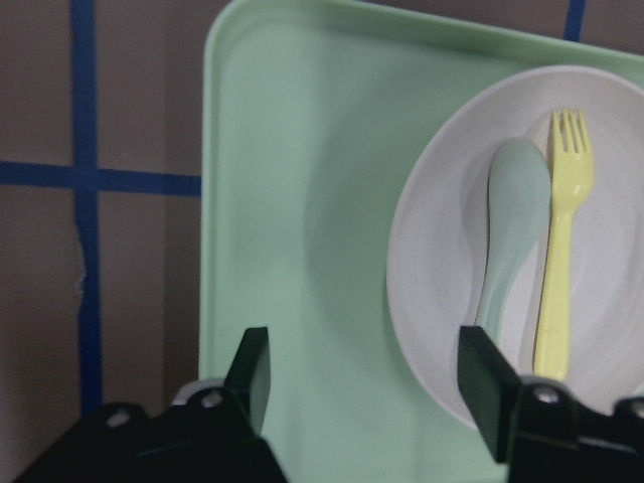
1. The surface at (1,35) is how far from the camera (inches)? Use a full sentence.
The surface at (1,35) sits 7.2 in from the camera.
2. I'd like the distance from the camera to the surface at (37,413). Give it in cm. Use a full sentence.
Measured from the camera, the surface at (37,413) is 20.3 cm away.
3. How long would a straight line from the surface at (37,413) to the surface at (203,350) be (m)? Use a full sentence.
The real-world distance between the surface at (37,413) and the surface at (203,350) is approximately 0.077 m.
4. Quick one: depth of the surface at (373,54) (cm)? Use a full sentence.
The surface at (373,54) has a depth from the camera of 21.2 cm.
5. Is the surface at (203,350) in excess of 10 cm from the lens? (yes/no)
Yes.
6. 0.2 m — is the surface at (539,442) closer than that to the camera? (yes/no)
Yes.
